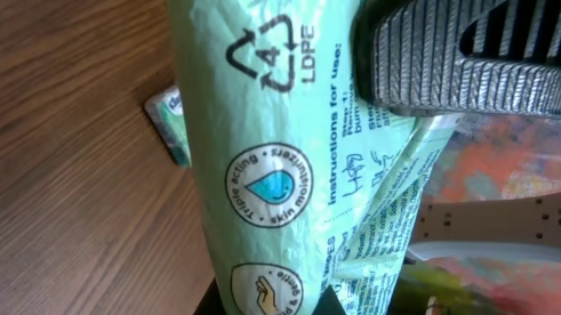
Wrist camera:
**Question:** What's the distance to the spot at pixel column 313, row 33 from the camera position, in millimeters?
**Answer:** 48 mm

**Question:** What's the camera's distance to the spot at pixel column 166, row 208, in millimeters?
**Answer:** 364 mm

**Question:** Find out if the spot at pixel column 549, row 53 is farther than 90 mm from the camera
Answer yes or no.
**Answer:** No

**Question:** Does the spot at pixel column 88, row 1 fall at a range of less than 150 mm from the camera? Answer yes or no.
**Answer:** No

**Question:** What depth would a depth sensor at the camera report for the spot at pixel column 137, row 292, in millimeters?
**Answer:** 339 mm

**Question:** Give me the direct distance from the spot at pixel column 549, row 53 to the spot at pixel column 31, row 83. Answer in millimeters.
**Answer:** 300 mm

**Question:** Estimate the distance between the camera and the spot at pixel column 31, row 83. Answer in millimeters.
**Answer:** 259 mm

